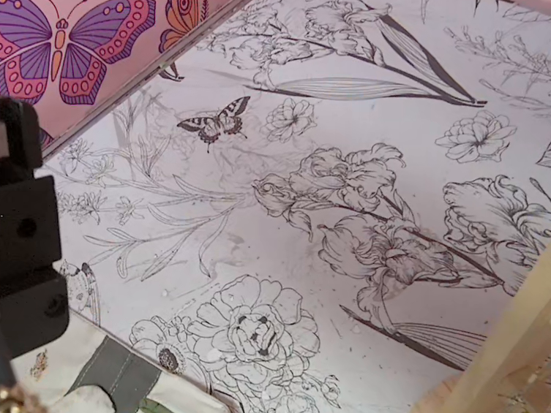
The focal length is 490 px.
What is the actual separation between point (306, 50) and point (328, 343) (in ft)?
1.175

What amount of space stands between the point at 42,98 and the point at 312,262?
440 millimetres

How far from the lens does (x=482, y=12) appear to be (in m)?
0.651

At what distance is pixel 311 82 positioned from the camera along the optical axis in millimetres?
627

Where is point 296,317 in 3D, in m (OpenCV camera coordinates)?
(0.015, 0.092, 0.456)

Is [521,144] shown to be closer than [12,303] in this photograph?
No

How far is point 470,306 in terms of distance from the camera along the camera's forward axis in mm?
452

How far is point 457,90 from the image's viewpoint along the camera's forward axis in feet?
1.931

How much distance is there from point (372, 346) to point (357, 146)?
0.675 ft

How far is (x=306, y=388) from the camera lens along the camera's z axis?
41.8 cm

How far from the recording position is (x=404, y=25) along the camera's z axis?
0.659 metres

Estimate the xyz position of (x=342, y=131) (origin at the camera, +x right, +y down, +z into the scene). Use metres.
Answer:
(0.063, -0.072, 0.575)

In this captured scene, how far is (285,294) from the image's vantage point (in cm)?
47.0

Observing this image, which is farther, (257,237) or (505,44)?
(505,44)

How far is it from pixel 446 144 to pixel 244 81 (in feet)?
0.777

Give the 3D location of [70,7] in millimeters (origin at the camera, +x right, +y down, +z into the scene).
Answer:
(-269, -248, 624)

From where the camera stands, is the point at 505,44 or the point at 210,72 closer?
the point at 505,44

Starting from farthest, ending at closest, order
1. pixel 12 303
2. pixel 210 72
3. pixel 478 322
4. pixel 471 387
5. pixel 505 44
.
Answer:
1. pixel 210 72
2. pixel 505 44
3. pixel 478 322
4. pixel 471 387
5. pixel 12 303

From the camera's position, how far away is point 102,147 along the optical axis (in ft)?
2.012

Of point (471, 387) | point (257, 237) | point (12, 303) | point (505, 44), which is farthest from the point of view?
point (505, 44)

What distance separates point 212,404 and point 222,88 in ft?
1.244

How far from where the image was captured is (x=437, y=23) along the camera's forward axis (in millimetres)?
653

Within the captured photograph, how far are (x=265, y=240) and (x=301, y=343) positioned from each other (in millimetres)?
106
